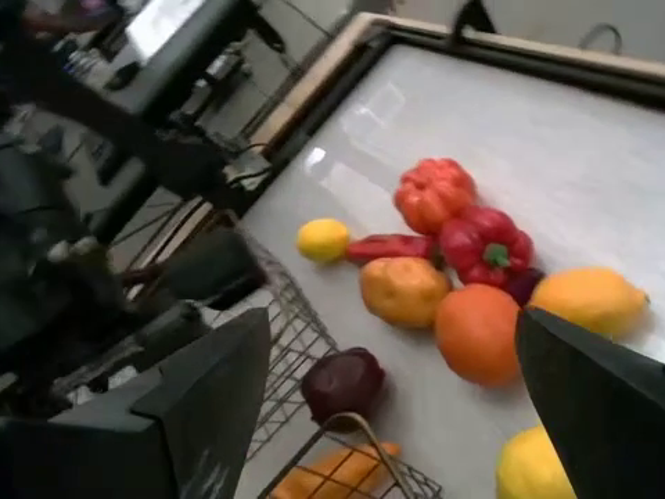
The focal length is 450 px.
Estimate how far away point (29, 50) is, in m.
0.438
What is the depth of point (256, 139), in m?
0.820
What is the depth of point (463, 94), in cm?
56.7
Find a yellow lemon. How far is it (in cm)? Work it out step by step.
Location: (323, 236)
Edges: (297, 241), (348, 241)
Apparent size = 348 - 297 = 51 px
True size: about 6.3 cm
Depth = focal length * true size / apparent size = 450 * 6.3 / 51 = 55.6 cm
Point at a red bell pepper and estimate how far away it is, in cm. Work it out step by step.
Location: (486, 247)
Edges: (461, 214), (508, 276)
Apparent size = sqrt((508 - 461)^2 + (276 - 214)^2) = 78 px
True size: about 6.6 cm
Depth = focal length * true size / apparent size = 450 * 6.6 / 78 = 38.1 cm
